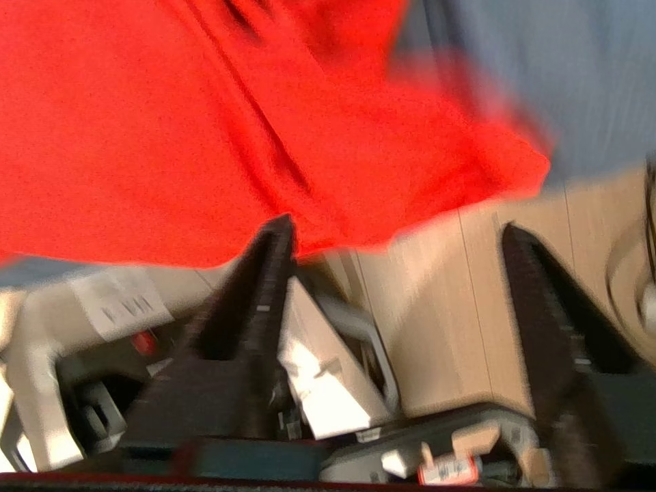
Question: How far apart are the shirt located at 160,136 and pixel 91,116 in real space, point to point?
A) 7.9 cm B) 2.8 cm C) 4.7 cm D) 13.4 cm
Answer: B

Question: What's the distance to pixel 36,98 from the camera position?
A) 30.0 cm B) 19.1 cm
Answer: B

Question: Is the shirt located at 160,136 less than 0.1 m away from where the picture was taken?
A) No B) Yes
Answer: A

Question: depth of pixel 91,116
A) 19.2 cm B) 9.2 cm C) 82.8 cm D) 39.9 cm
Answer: A

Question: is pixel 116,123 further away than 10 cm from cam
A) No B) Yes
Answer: B

